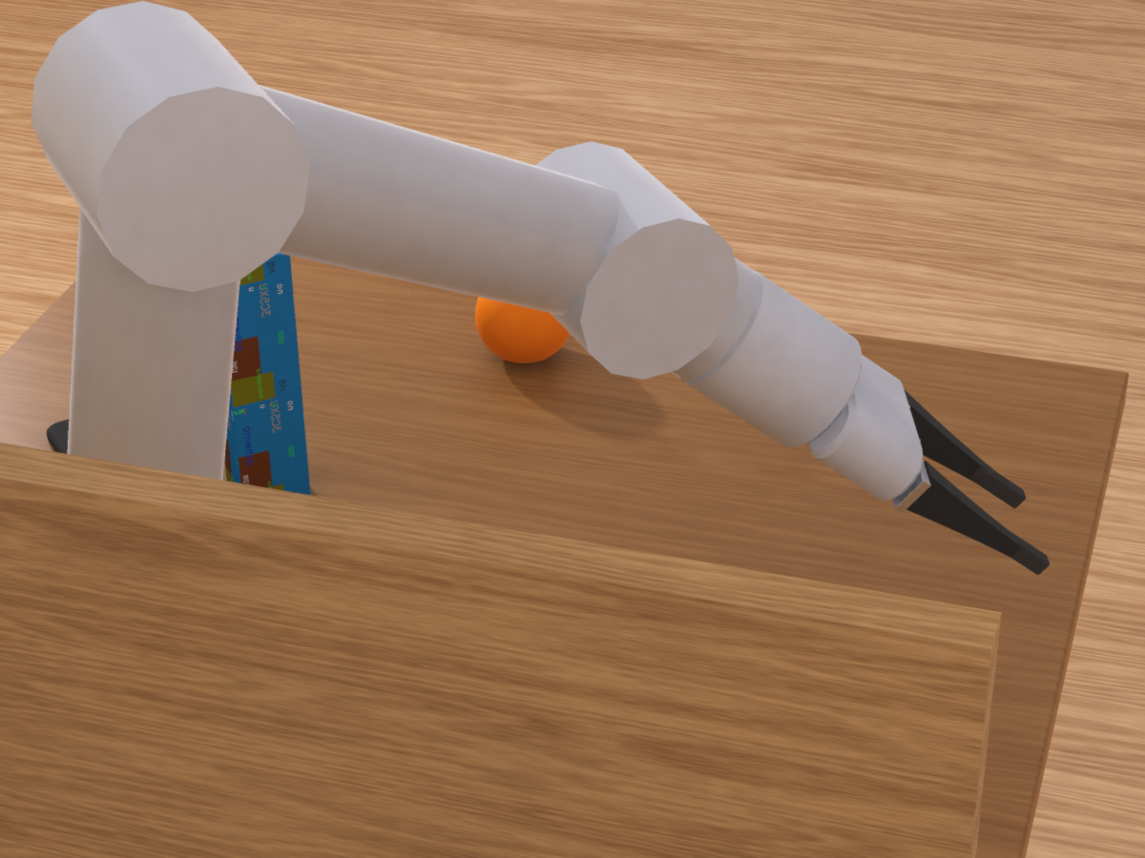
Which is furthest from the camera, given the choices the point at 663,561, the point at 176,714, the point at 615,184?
the point at 615,184

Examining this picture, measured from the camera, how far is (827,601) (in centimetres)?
77.6

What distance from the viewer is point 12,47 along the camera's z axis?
439.5 centimetres

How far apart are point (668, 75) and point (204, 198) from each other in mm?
3292

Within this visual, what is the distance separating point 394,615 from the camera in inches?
32.32

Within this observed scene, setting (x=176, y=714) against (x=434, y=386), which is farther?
(x=434, y=386)

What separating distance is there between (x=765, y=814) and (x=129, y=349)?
39.7 cm

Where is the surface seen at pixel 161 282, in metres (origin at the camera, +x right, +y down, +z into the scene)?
(-0.175, -0.062, 1.032)

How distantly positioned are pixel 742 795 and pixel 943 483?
1.882ft

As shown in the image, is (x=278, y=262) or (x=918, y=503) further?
(x=278, y=262)

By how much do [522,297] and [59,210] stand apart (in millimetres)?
2755

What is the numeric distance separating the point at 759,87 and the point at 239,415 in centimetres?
276.2

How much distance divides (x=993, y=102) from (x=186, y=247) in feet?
10.75

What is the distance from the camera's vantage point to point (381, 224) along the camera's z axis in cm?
112.2

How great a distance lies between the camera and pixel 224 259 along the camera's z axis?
3.414ft

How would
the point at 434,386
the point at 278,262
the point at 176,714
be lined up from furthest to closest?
the point at 434,386, the point at 278,262, the point at 176,714

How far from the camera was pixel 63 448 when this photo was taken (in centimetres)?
166.0

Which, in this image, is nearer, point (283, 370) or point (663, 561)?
point (663, 561)

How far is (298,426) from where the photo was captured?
1.59m

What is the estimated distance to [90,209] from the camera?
101.5 cm

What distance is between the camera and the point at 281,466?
5.253 ft

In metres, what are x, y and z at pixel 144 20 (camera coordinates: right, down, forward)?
(-0.187, -0.179, 1.057)

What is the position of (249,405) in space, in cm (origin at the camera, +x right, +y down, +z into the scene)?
(-20.9, -1.5, 156.7)
